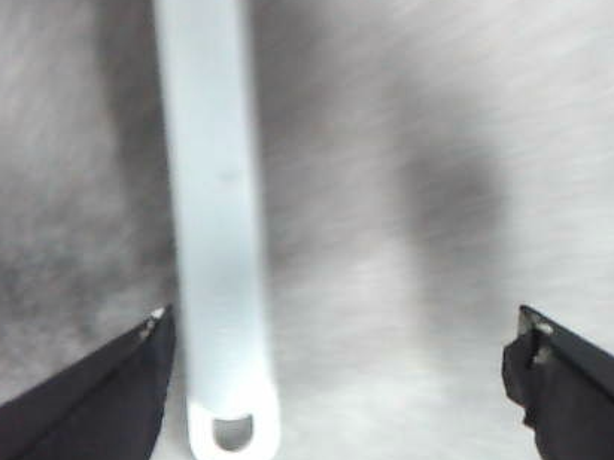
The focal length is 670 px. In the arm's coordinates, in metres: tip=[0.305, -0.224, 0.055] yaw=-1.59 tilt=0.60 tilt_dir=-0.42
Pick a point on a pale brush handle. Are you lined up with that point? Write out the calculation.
Pale brush handle: at (215, 179)
Going straight down, the gripper lands at: (298, 348)
Error right in the picture ≈ -0.023 m
Error up in the picture ≈ 0.040 m
Picture right, in the arm's axes = (cos(yaw), sin(yaw)) = (cos(-1.59), sin(-1.59)) = (-0.019, -1.000)
Picture up, in the arm's axes = (-sin(yaw), cos(yaw)) = (1.000, -0.019)
Move = error right * picture right + error up * picture up = -0.023 * (-0.019, -1.000) + 0.040 * (1.000, -0.019) = (0.040, 0.022) m
New position = tip + move = (0.305, -0.224) + (0.040, 0.022) = (0.345, -0.202) m
Distance to move = sqrt(0.040^2 + 0.022^2) = 0.046 m
Lined up (within 0.02 m)? 0.046 >= 0.02, so no
